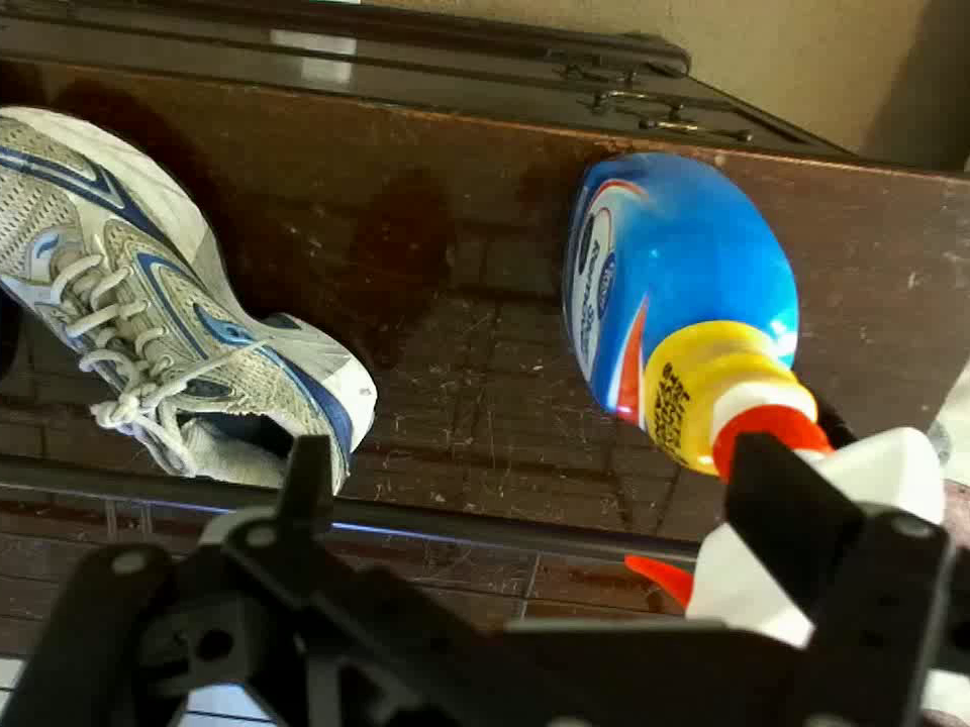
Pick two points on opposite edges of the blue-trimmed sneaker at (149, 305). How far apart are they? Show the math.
Real size ≈ 9.9 cm
Opposite edges: (86, 370), (215, 239)
Apparent size = sqrt((215 - 86)^2 + (370 - 239)^2) = 184 px
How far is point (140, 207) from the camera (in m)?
0.369
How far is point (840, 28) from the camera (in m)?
1.027
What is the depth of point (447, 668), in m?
0.079
